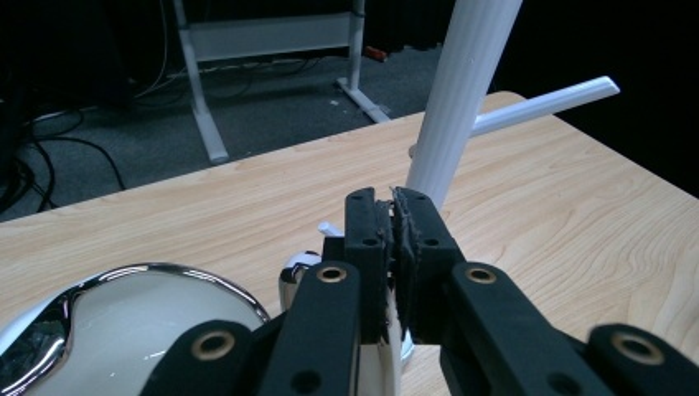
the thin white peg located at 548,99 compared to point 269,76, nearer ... thin white peg located at 548,99
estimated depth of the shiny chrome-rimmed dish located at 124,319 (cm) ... 19.4
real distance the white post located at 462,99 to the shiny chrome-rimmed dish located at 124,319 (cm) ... 20.3
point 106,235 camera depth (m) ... 0.320
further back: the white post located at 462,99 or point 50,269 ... point 50,269
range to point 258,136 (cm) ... 150.0
